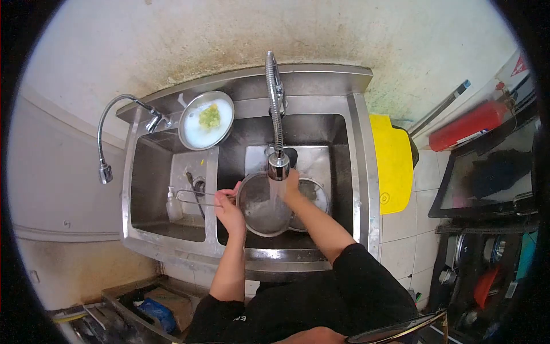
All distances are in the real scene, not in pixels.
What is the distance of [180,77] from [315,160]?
25.50 inches

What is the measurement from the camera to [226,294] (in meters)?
0.308

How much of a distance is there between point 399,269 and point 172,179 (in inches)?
74.48

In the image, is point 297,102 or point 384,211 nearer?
point 297,102

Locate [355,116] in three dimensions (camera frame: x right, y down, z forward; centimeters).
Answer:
(24.3, -16.3, 49.1)

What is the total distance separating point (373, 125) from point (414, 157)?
256mm

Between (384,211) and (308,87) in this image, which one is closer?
(308,87)

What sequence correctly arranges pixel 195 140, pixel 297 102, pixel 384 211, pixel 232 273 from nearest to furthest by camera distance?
1. pixel 232 273
2. pixel 195 140
3. pixel 297 102
4. pixel 384 211

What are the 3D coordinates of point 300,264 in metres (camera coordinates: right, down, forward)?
(0.066, 0.265, 0.437)

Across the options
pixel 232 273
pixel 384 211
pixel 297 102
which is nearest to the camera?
pixel 232 273

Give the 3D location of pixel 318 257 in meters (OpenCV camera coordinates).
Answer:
(0.119, 0.249, 0.448)

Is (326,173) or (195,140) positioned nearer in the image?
(195,140)

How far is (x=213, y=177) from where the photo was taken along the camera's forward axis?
0.513 metres

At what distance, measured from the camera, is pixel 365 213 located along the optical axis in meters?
0.439

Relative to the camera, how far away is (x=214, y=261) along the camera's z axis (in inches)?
17.56

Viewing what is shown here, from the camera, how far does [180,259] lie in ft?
1.504

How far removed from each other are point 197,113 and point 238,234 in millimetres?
395

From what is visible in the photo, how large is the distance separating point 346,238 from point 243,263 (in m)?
0.245

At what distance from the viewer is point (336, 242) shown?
353 millimetres

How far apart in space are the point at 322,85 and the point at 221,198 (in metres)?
0.425

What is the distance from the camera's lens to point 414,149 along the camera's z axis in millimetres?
624

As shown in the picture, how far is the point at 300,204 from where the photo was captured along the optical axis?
1.417ft

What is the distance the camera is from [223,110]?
489mm
